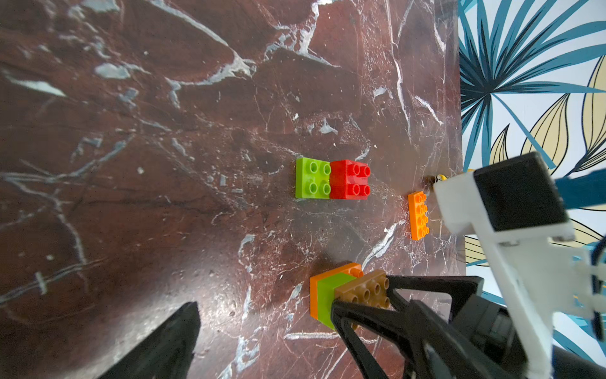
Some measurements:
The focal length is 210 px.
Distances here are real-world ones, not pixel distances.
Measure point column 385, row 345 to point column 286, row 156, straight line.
25.8 cm
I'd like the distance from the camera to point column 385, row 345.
27.2 cm
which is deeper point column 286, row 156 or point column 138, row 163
point column 286, row 156
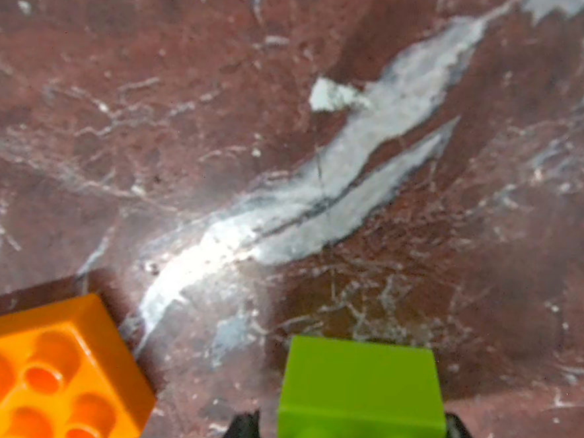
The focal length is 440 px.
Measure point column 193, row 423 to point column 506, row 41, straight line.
10.9 cm
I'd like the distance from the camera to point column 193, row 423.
12.0 cm
